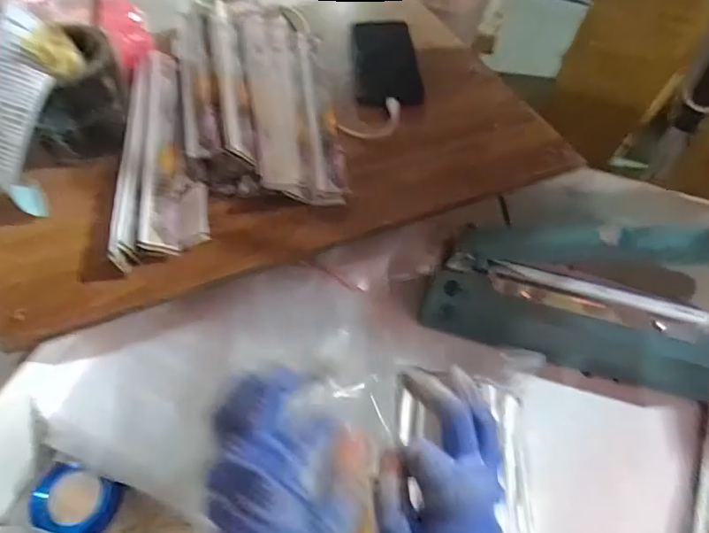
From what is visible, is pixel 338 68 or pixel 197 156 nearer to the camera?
pixel 197 156

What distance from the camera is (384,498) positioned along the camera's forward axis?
0.964ft

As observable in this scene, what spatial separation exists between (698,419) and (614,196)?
0.244 meters

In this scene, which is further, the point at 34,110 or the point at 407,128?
the point at 407,128

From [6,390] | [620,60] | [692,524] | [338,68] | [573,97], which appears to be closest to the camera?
[6,390]

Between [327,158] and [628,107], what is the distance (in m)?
1.104

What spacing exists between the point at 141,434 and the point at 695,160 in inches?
53.16

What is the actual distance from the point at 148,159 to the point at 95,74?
0.083m

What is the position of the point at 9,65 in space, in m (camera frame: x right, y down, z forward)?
(-0.282, -0.165, 0.418)

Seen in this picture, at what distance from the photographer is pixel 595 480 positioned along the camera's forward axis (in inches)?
18.90

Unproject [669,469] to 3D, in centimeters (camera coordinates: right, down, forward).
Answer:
(30.2, 19.4, 48.8)

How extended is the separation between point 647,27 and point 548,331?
102.7 centimetres

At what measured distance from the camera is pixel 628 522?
458mm

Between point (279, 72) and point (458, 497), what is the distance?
1.518 ft

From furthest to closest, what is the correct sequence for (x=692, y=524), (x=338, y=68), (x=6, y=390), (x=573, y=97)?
(x=573, y=97)
(x=338, y=68)
(x=692, y=524)
(x=6, y=390)

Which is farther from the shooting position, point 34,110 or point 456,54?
point 456,54

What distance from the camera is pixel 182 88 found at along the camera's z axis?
0.528 m

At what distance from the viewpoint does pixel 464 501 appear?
27.9cm

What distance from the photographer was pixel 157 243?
422 millimetres

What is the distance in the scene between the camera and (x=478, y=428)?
31.8cm

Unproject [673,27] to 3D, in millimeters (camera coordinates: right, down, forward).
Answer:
(717, -538, 1148)

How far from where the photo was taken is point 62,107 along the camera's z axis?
0.445 m

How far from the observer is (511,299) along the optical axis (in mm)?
538
